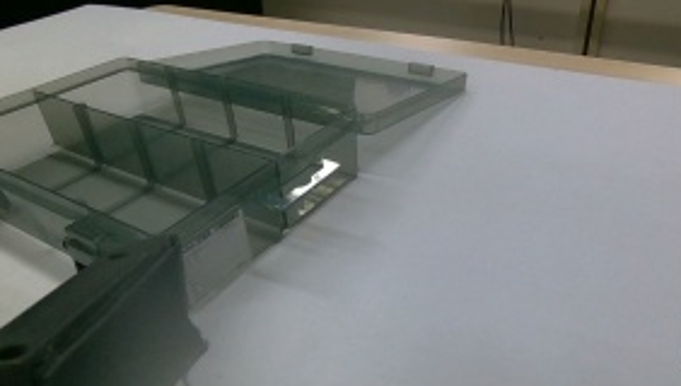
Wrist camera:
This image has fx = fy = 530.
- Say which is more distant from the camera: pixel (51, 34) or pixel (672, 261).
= pixel (51, 34)
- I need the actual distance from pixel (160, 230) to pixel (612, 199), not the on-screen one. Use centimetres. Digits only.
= 22.5
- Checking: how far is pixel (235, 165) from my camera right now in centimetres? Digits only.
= 25.3
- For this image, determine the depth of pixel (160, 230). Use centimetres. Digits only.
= 26.4
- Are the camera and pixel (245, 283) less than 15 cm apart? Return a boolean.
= False
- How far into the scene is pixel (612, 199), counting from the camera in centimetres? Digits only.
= 25.2
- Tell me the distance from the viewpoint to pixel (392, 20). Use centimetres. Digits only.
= 168.1
